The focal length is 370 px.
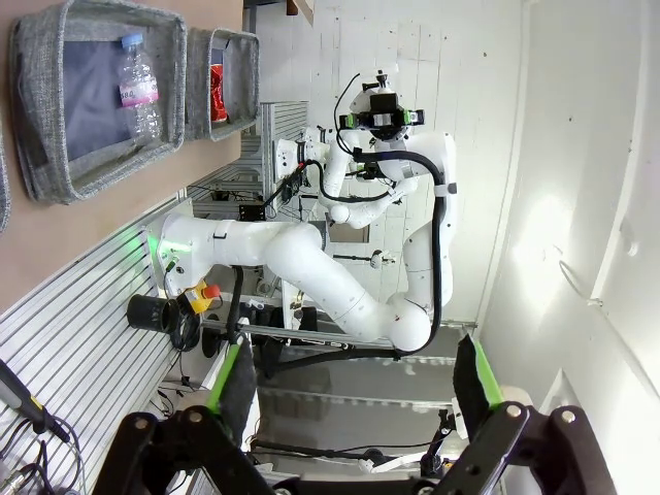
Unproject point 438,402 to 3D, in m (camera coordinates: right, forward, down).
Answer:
(0.923, 3.065, 1.311)

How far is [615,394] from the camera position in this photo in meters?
1.405

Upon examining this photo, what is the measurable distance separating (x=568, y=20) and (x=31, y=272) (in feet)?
10.152

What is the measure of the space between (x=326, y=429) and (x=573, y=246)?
7.599 feet

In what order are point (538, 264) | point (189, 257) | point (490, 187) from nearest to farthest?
point (189, 257) → point (538, 264) → point (490, 187)

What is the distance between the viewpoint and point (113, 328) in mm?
702

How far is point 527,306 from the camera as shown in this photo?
8.908ft

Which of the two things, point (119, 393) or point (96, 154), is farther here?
point (119, 393)

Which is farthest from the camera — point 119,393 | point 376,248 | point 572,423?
point 376,248

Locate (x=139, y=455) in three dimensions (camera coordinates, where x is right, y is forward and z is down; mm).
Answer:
(-51, 79, 52)

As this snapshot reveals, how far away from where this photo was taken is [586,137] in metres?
1.896

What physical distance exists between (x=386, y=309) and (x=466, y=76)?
9.717 ft

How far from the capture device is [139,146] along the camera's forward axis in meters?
0.507

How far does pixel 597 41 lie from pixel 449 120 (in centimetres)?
168.2

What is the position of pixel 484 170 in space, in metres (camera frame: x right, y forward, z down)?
(1.414, 3.296, -0.797)

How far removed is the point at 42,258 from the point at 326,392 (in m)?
3.088

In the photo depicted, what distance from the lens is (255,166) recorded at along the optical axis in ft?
6.287

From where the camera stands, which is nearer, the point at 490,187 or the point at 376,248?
the point at 490,187

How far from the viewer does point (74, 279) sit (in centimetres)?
56.8

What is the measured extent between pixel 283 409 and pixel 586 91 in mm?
3333

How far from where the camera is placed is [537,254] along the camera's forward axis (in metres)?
2.607

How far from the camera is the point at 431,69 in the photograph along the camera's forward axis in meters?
3.055
